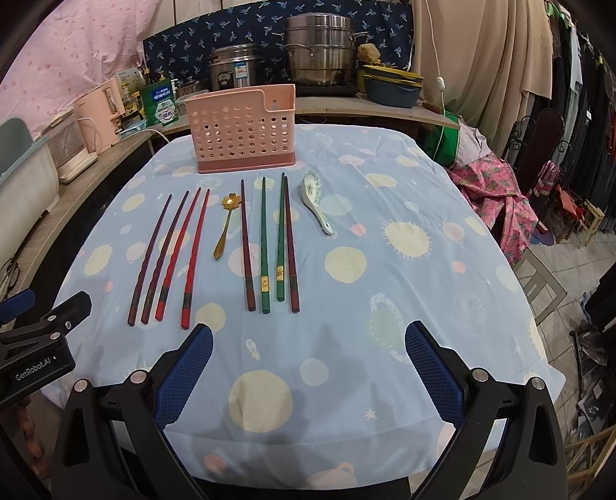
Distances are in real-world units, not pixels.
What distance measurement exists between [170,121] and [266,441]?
37.39 inches

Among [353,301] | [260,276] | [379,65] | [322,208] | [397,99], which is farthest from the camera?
[379,65]

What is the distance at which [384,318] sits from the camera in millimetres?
213

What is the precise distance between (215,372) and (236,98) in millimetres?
370

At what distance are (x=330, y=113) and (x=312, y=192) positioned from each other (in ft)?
1.570

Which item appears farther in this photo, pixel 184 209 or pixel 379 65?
pixel 379 65

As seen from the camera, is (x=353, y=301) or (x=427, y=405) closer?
(x=427, y=405)

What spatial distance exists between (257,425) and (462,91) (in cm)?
151.3

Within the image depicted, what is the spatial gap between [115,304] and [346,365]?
0.879 feet

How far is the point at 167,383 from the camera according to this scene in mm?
64

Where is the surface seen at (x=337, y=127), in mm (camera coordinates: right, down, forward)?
(79, -328, 579)

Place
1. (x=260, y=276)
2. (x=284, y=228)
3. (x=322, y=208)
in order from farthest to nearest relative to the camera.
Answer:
(x=322, y=208) → (x=284, y=228) → (x=260, y=276)

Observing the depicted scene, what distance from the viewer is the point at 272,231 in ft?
0.962

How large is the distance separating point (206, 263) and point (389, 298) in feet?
0.670

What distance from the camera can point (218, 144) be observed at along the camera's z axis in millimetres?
368

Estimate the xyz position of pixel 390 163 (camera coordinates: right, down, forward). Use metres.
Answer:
(0.161, -0.169, 0.428)

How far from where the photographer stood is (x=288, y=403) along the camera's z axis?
6.28 inches

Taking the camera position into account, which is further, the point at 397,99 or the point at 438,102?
the point at 438,102

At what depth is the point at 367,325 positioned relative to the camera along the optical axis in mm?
208

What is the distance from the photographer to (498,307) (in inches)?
8.29

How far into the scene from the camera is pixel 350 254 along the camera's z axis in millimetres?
266

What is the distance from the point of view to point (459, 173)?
0.793 meters

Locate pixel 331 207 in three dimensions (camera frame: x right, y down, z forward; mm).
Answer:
(32, -58, 324)
